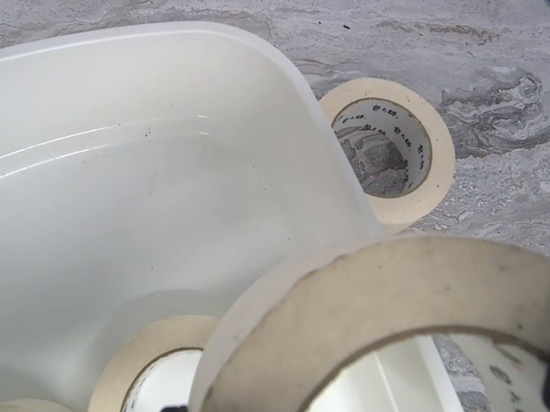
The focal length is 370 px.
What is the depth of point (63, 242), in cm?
28.0
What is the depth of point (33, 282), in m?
0.270
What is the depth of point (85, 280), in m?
0.272
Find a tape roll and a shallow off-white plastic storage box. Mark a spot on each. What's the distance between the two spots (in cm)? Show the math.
Tape roll: pixel (370, 107), depth ≈ 30.4 cm
Shallow off-white plastic storage box: pixel (50, 194), depth ≈ 29.1 cm
Difference across the image ≈ 26.5 cm
Depth difference = 30.4 - 29.1 = 1.3 cm
Total distance = √(difference across the image² + depth difference²) = √(26.5² + 1.3²) = 26.5 cm
